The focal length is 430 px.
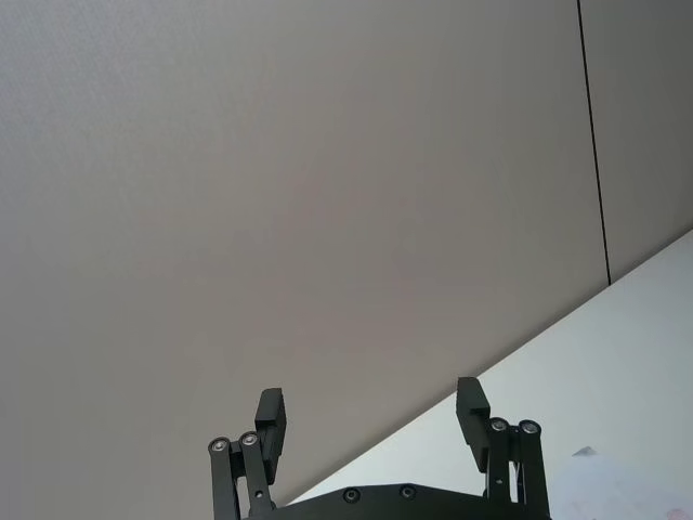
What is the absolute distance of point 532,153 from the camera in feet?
1.487

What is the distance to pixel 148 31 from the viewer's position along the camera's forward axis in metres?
0.276

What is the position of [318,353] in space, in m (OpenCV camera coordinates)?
(-0.025, 0.087, 0.370)

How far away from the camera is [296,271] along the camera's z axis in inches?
13.74

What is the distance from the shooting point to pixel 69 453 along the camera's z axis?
29.3cm

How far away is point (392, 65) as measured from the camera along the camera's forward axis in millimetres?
361

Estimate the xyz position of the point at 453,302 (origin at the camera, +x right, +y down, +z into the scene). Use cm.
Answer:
(10.6, 5.0, 43.3)

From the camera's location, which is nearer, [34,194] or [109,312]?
[34,194]

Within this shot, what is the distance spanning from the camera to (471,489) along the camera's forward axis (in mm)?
328

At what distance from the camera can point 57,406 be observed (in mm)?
286

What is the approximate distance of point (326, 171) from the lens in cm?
34.8

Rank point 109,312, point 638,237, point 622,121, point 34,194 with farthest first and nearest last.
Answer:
1. point 638,237
2. point 622,121
3. point 109,312
4. point 34,194

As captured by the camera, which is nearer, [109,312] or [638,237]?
[109,312]

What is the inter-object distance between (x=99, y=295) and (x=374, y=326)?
0.223 meters

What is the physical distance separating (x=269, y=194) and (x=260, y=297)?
81 millimetres

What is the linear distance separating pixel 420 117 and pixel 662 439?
12.63 inches

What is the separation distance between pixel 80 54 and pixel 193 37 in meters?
0.070

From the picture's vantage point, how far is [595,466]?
0.313 m

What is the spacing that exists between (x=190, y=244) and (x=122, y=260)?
0.148ft

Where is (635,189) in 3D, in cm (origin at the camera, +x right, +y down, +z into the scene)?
(37.5, -8.4, 55.2)

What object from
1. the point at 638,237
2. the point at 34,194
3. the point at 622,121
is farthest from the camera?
the point at 638,237

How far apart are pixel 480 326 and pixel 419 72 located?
0.263 m

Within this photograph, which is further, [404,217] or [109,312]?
[404,217]
